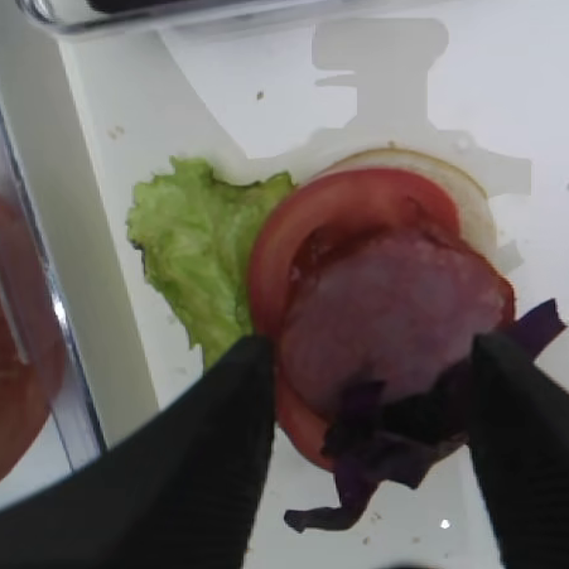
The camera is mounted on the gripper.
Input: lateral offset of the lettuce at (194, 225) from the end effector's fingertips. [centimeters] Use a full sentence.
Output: The side offset from the fingertips to the lettuce at (194, 225) works out to 5.3 centimeters left.
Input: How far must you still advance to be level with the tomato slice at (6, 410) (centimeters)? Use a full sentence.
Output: Looking down the gripper's axis, the fingertips are behind the tomato slice at (6, 410) by 5.1 centimeters.
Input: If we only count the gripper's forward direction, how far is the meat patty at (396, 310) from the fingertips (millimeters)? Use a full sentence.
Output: The axial distance from the jaws to the meat patty at (396, 310) is 41 millimeters.
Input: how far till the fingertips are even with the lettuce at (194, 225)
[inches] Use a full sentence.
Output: Looking down the gripper's axis, the fingertips are behind the lettuce at (194, 225) by 3.0 inches.
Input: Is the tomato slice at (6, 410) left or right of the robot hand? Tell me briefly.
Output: The tomato slice at (6, 410) lies to the gripper's left.
